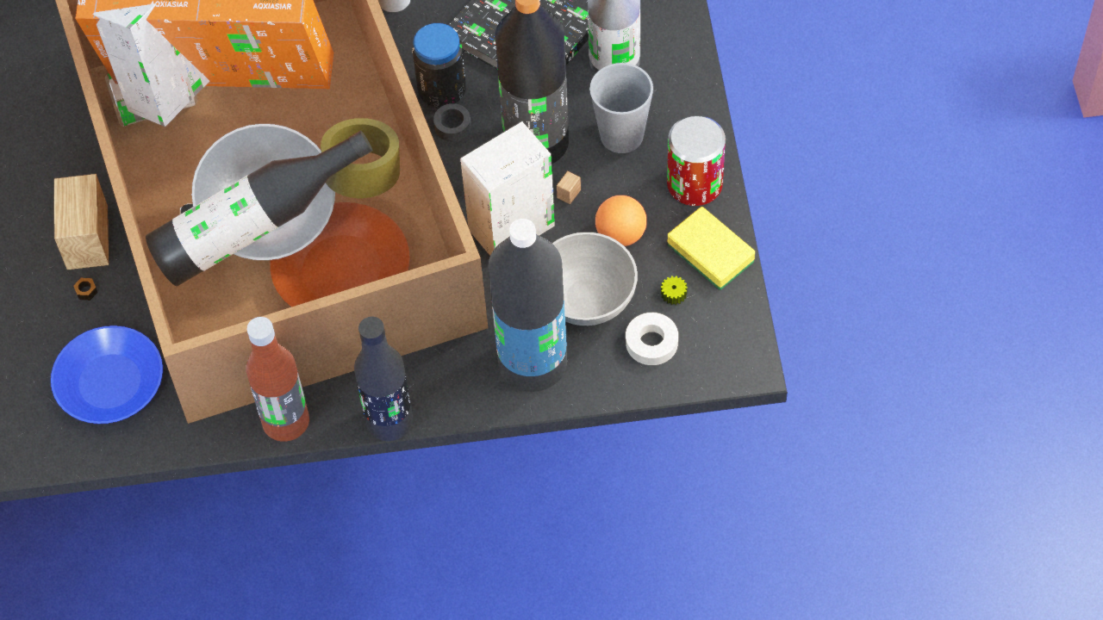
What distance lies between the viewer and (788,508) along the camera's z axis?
3.65 meters

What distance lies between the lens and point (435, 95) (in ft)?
10.12

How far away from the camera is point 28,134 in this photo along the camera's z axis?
3115mm

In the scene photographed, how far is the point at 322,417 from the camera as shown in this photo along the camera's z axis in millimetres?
2876

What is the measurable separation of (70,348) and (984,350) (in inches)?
62.72

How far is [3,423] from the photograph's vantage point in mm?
2886

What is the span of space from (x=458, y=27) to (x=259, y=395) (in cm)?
67.3

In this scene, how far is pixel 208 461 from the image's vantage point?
9.346 feet

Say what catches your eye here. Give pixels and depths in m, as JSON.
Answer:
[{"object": "gear", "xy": [674, 290], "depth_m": 2.935}, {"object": "bottle", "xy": [246, 210], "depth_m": 2.832}]

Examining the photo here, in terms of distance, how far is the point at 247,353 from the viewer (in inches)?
109.78

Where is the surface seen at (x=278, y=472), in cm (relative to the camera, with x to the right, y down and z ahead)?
(-44.4, 26.4, 371.0)

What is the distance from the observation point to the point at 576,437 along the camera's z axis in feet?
12.22

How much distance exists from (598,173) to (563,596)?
2.712 feet

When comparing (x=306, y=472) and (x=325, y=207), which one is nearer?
(x=325, y=207)

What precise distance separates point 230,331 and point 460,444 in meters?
1.03

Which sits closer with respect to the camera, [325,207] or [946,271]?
[325,207]

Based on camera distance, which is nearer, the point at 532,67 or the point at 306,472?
the point at 532,67

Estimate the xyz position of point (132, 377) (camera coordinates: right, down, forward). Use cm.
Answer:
(-53.5, 8.6, 290.9)
